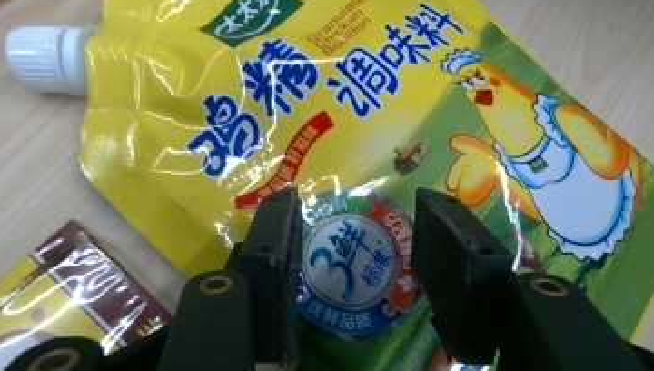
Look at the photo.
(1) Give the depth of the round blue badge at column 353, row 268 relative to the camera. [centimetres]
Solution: about 10.9 centimetres
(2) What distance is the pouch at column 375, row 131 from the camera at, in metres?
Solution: about 0.120 metres
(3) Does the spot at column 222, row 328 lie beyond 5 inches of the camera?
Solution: nope
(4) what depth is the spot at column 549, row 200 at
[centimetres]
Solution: about 11.9 centimetres
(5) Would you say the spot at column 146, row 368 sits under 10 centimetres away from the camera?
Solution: yep
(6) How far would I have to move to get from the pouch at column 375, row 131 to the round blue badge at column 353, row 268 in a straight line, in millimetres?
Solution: about 41 millimetres
